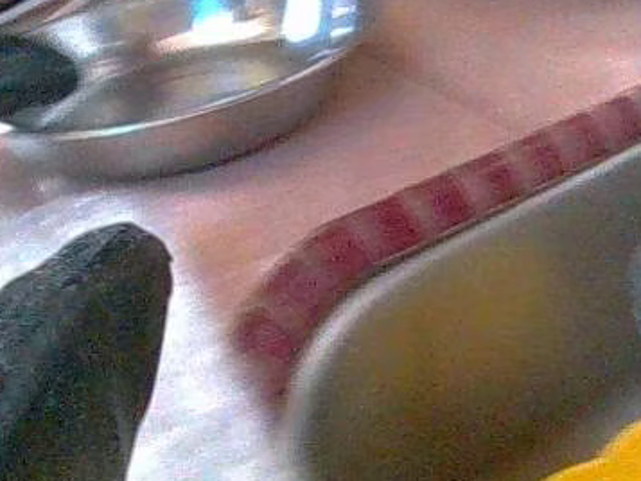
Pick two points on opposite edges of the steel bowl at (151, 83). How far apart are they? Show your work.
Actual size ≈ 12.5 cm
Edges: (18, 112), (358, 40)
Apparent size = √((358 − 18)² + (112 − 40)²) = 348 px
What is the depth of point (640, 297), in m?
0.10
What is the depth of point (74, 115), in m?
0.30
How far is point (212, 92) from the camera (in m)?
0.32
